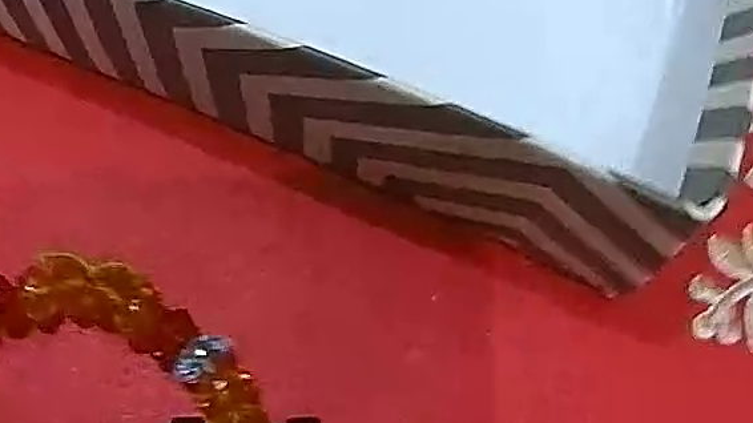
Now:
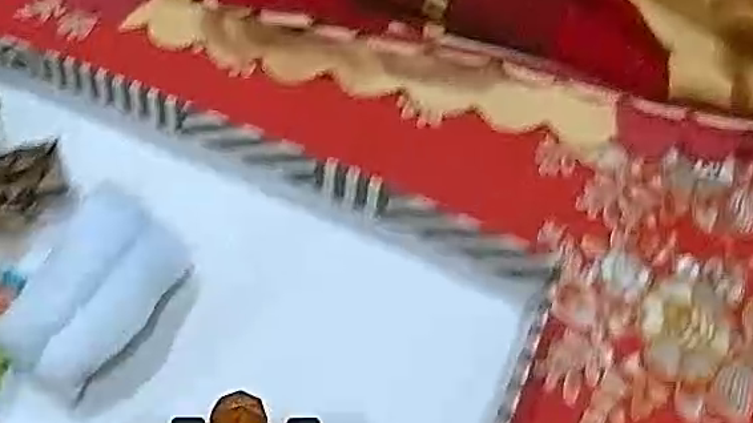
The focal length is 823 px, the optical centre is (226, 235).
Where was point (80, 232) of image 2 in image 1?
out of view
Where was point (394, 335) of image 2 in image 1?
out of view
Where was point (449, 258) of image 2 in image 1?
out of view
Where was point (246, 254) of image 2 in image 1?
out of view
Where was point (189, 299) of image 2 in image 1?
out of view
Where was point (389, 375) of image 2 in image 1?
out of view
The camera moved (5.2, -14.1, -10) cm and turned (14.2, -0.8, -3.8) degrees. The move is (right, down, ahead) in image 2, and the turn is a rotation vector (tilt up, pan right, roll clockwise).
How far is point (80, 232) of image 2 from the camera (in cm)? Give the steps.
Match in image 1: out of view, so can't triangulate
Estimated depth ≈ 31.8 cm
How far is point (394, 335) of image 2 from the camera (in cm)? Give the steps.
Match in image 1: out of view, so can't triangulate
Estimated depth ≈ 33.0 cm
